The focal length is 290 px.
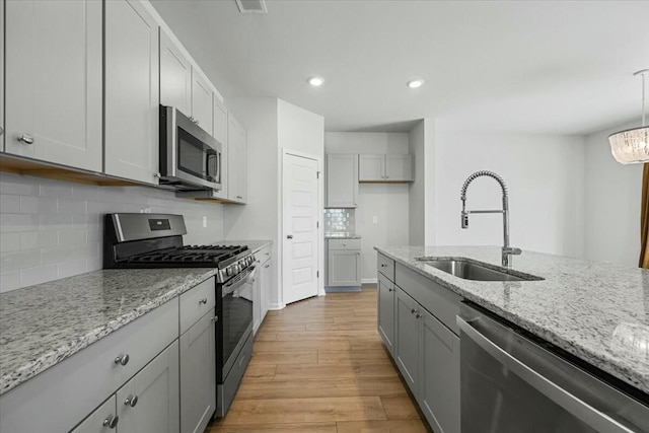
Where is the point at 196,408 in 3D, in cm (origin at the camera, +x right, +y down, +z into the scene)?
(-61, 90, 135)

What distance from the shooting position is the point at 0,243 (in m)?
1.05

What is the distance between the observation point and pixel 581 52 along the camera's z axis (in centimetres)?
271

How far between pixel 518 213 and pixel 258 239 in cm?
478

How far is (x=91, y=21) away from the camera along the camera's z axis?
1.10 metres

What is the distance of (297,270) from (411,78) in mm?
2781

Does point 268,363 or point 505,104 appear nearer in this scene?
point 268,363

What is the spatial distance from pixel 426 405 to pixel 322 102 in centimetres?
356

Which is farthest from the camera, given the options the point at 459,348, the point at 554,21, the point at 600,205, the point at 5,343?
the point at 600,205

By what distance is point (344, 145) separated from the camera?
208 inches

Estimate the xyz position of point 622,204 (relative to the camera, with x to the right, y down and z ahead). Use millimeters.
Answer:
(4939, -202, 4754)

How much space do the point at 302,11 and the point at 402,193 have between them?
11.9 feet

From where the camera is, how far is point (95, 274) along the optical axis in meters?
1.43

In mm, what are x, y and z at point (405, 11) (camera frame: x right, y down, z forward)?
(616, -1566, 2189)

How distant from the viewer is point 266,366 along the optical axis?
227 cm

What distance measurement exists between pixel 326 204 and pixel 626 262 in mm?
5009

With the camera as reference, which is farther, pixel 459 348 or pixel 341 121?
pixel 341 121

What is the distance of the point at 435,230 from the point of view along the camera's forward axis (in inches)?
188

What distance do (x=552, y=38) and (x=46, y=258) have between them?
384cm

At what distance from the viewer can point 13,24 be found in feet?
2.67

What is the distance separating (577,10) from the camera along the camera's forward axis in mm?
2164

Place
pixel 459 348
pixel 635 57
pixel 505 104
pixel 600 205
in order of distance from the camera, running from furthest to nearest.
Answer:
pixel 600 205 → pixel 505 104 → pixel 635 57 → pixel 459 348

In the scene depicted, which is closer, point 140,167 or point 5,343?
point 5,343
